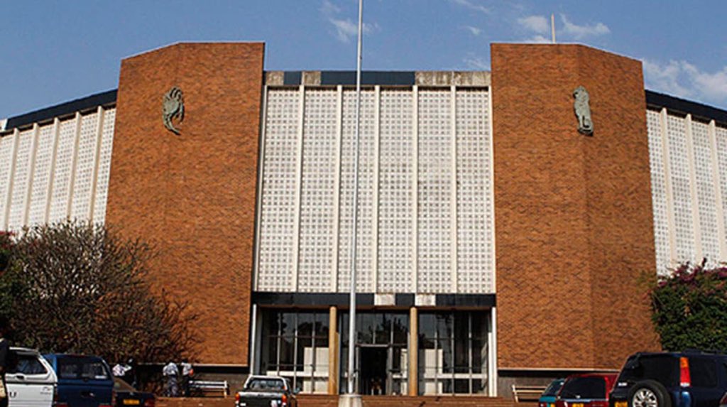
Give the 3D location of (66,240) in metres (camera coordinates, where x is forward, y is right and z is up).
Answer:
(30.02, -11.00, -1.37)

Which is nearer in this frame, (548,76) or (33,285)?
(33,285)

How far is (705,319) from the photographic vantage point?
33406 millimetres

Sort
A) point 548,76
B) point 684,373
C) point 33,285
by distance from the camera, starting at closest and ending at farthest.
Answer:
point 684,373 < point 33,285 < point 548,76

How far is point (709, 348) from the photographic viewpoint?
32719 millimetres

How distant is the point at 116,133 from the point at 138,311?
9852 mm

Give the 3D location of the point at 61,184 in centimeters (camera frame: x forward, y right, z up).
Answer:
(3934, -1466, 93)

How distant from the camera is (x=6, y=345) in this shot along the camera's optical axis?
11.3 m

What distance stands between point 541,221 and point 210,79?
51.4 feet

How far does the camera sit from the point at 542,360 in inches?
1273

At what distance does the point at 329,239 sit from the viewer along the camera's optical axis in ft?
114

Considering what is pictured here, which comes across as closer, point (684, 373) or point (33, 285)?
point (684, 373)

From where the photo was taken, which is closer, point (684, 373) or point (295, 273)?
point (684, 373)

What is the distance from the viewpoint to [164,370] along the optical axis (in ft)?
102

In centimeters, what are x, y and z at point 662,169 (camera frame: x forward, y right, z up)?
(3638, 1339, 153)

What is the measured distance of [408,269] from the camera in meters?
34.3

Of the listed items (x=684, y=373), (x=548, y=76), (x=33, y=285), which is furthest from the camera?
(x=548, y=76)

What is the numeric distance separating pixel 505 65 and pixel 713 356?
2404cm

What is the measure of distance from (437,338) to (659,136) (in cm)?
1364

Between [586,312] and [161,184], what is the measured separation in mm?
18596

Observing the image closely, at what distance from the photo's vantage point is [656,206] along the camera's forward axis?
35719 millimetres

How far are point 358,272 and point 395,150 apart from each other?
5568mm

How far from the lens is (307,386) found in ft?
114
